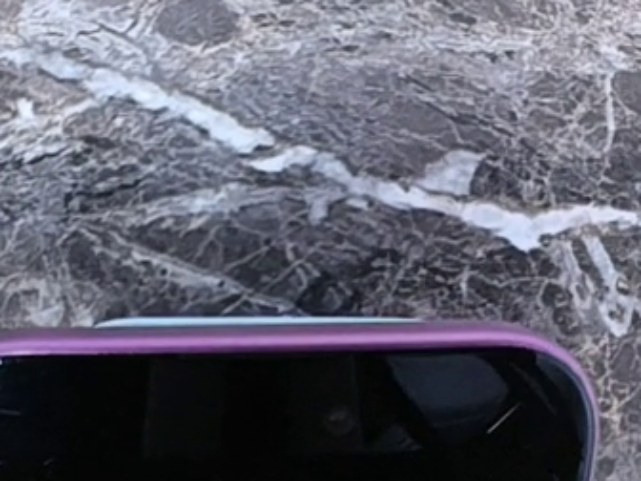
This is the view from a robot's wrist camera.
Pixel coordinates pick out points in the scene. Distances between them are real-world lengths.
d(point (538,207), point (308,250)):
2 inches
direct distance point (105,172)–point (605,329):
4 inches
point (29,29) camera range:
5 inches
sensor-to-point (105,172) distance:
5 inches
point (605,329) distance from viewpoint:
5 inches
